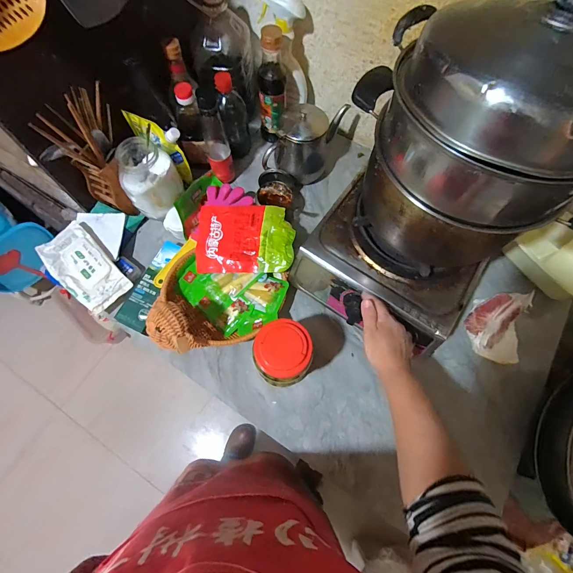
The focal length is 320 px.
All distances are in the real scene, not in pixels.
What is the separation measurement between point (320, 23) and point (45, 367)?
1.507 meters

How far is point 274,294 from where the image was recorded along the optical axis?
0.602 meters

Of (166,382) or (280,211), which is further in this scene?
(166,382)

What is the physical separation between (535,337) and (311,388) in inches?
18.87

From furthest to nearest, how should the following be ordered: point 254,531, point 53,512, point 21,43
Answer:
point 53,512 > point 21,43 > point 254,531

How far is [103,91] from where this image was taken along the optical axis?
0.574 metres

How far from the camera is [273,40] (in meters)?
0.584

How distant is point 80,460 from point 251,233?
128.8 centimetres

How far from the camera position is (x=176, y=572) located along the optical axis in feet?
0.856

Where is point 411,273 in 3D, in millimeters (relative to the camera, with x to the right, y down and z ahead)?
(218, -23, 554)

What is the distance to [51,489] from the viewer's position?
48.92 inches

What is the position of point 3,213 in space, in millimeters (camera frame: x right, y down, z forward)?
(-1152, -299, 1291)

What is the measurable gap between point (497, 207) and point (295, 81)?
0.516 m

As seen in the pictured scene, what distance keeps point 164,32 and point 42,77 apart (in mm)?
260

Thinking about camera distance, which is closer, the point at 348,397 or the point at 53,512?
the point at 348,397

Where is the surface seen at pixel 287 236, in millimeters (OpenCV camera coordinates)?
(2, -96, 609)

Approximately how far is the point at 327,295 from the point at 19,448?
4.654ft

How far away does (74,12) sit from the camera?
1.499ft

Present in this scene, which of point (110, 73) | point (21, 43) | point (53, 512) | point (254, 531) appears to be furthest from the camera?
point (53, 512)

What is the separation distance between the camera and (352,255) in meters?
0.575

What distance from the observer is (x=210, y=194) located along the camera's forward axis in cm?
68.4

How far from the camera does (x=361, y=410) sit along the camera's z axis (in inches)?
22.73

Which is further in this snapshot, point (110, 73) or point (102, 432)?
point (102, 432)
